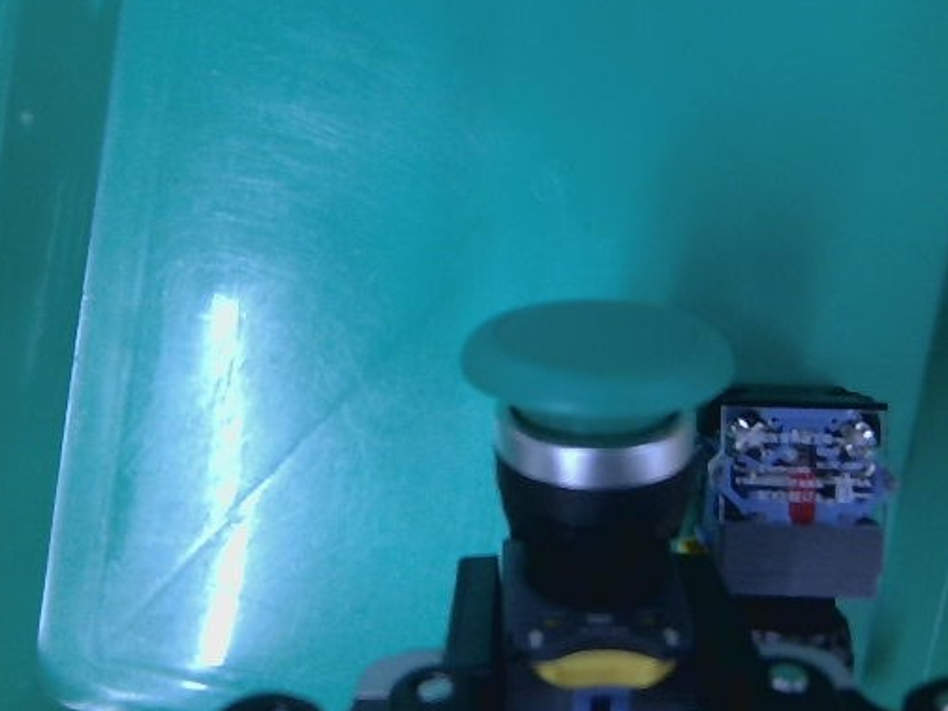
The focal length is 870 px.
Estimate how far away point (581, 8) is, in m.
0.194
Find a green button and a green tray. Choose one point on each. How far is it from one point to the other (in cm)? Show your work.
Green button: pixel (584, 368), depth ≈ 12.8 cm
Green tray: pixel (314, 107), depth ≈ 19.6 cm
Difference across the image ≈ 7.7 cm
Depth difference = 19.6 - 12.8 = 6.8 cm
Distance = √(difference across the image² + depth difference²) = √(7.7² + 6.8²) = 10.3 cm
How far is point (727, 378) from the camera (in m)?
0.145
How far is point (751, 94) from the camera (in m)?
0.194
